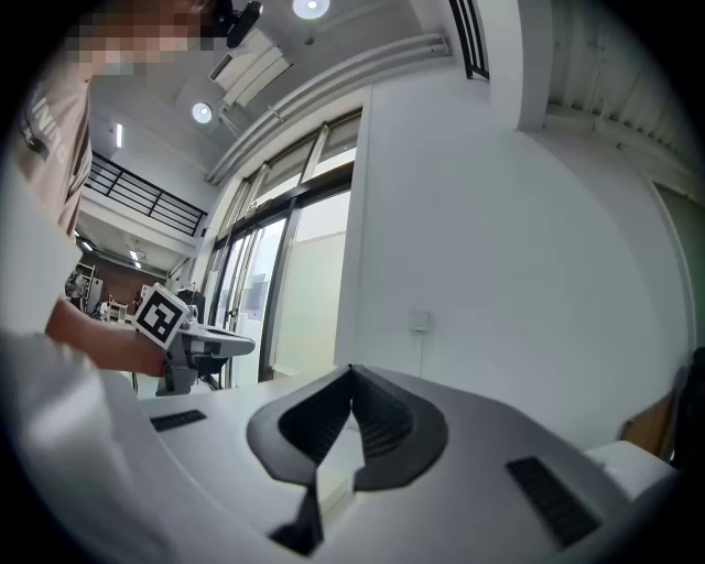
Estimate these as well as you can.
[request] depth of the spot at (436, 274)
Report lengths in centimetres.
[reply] 63.0 cm
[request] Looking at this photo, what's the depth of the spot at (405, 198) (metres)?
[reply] 0.784 m
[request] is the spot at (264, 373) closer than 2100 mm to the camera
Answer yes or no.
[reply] yes
